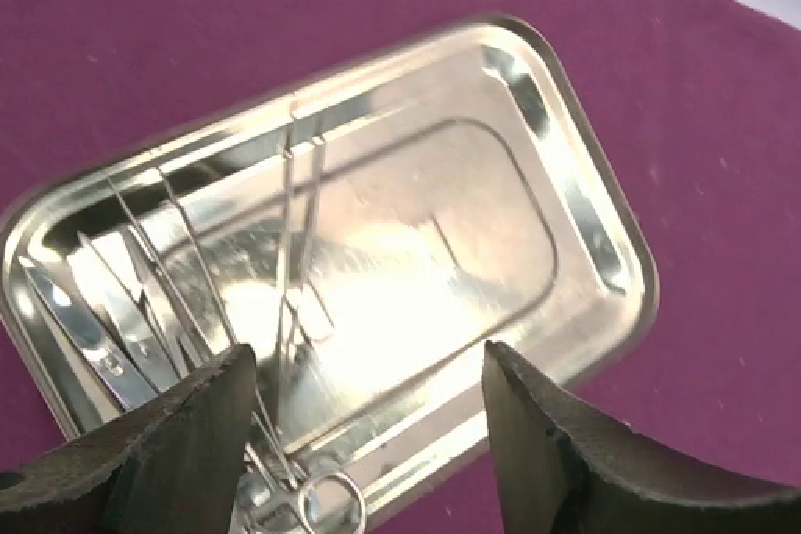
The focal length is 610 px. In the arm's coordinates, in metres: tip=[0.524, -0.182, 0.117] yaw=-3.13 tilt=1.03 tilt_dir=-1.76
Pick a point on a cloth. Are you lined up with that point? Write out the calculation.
Cloth: at (83, 13)
Where the gripper would land if it went straight down: (304, 352)
Error right in the image ≈ -0.088 m
Error up in the image ≈ 0.127 m
Image right, in the arm's axes = (cos(yaw), sin(yaw)) = (cos(-3.13), sin(-3.13)) = (-1.000, -0.012)
Image up, in the arm's axes = (-sin(yaw), cos(yaw)) = (0.012, -1.000)
Move = error right × image right + error up × image up = -0.088 × (-1.000, -0.012) + 0.127 × (0.012, -1.000) = (0.090, -0.126) m
Goal = tip + move = (0.524, -0.182) + (0.090, -0.126) = (0.614, -0.308) m
Distance to move = √(0.090² + (-0.126)²) = 0.155 m
Lined up (within 0.02 m)? 0.155 ≥ 0.02, so no
